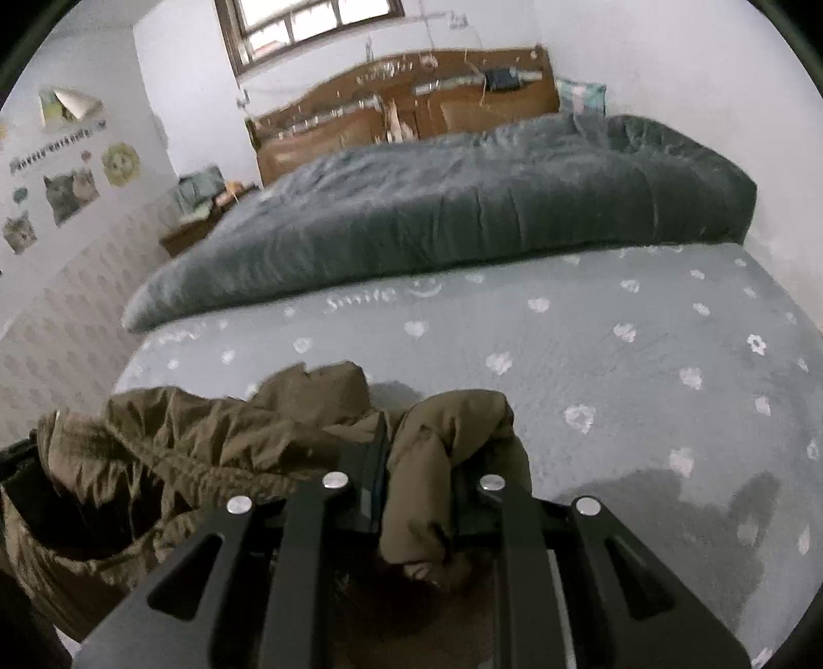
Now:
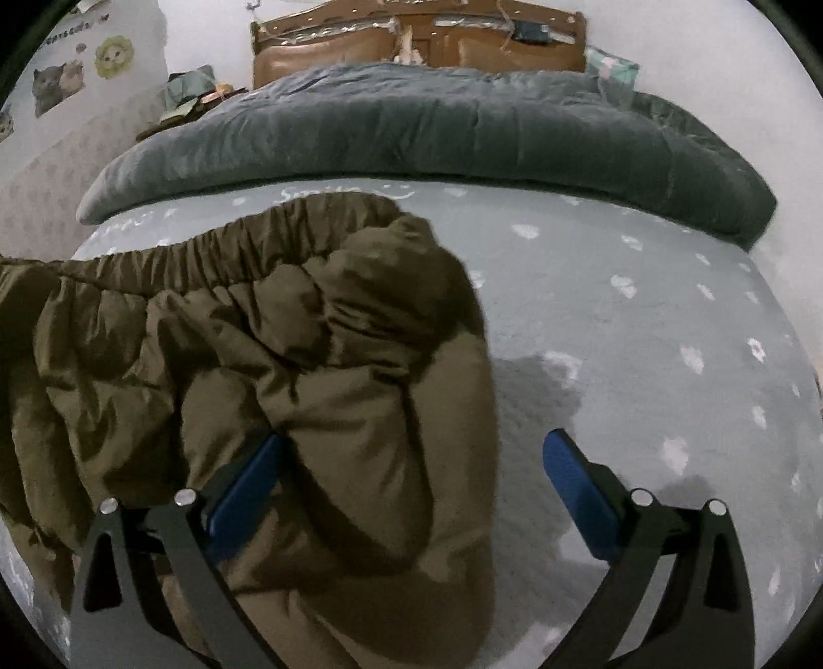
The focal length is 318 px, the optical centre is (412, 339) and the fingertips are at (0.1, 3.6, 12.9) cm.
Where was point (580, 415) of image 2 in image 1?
[598, 449]
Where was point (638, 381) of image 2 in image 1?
[644, 412]
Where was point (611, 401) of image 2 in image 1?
[622, 433]
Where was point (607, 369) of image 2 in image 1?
[617, 409]
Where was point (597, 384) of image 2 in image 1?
[610, 423]
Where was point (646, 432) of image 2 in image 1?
[654, 450]
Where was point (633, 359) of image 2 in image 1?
[638, 396]
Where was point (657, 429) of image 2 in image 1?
[663, 445]
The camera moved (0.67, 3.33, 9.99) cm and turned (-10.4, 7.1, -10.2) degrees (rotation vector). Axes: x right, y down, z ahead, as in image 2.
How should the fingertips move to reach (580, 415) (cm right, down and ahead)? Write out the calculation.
In image 1: (598, 449)
Lens distortion: too large to triangulate
Depth ≈ 23.2 cm
Right of the camera ≈ 13.9 cm
Down from the camera ≈ 6.3 cm
Offset = (right, down, depth) − fingertips = (13.9, 6.3, 23.2) − (0.1, 3.6, 12.9) = (13.8, 2.7, 10.3) cm
If I closed now, would that point be between the fingertips? no
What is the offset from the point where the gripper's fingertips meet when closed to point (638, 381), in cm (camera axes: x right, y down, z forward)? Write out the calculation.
In image 1: (644, 412)
Lens distortion: too large to triangulate
Depth ≈ 24.6 cm
Right of the camera ≈ 21.6 cm
Down from the camera ≈ 4.1 cm
Offset = (right, down, depth) − fingertips = (21.6, 4.1, 24.6) − (0.1, 3.6, 12.9) = (21.5, 0.5, 11.7) cm
If I closed now, would that point be between the fingertips? no
